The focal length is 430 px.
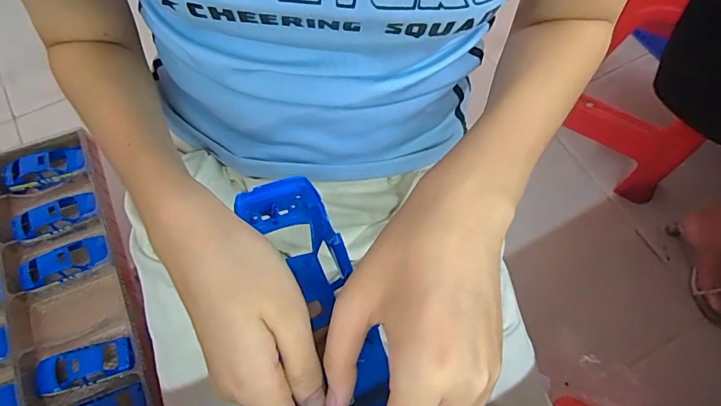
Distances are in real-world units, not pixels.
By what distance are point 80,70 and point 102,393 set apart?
0.447m

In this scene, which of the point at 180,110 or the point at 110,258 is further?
the point at 110,258

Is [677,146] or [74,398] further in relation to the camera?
[677,146]

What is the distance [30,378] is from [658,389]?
117.0cm

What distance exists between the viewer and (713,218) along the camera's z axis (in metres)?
1.024

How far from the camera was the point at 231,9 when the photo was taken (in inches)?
8.60

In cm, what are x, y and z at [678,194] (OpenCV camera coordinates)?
(72.1, -1.7, 107.3)

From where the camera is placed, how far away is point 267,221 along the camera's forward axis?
0.258 meters

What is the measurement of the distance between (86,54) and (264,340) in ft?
0.739

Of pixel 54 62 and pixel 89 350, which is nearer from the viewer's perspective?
pixel 54 62

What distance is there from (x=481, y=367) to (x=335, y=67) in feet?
0.643

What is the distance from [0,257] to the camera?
565 millimetres

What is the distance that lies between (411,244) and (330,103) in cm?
16.6

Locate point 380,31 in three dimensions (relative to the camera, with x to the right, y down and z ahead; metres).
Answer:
(0.009, -0.090, 0.234)

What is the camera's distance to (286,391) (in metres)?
0.189

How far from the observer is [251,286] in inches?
7.18

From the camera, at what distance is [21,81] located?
1.106 meters

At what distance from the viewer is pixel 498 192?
211 millimetres

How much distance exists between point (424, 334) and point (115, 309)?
0.582 m

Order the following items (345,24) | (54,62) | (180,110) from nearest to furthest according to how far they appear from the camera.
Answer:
1. (345,24)
2. (54,62)
3. (180,110)

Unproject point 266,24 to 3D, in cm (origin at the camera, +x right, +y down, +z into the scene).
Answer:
(-5.1, -9.5, 23.1)

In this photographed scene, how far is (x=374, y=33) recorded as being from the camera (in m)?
0.237

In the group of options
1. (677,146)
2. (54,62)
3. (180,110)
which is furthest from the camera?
(677,146)
